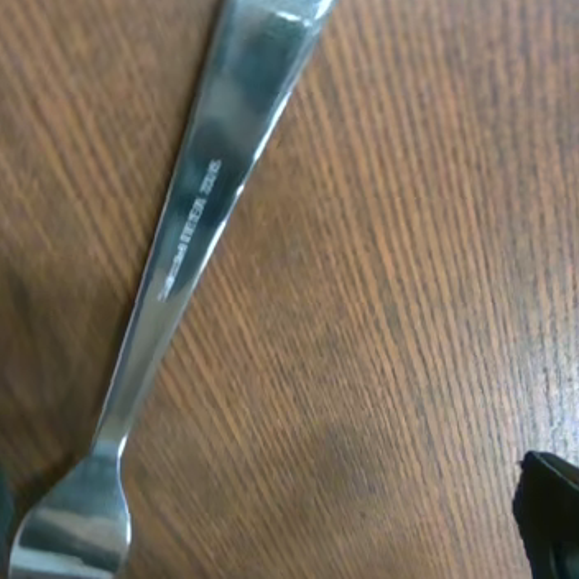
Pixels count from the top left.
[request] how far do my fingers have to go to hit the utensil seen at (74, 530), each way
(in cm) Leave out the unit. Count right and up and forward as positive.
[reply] -4, -4, 2
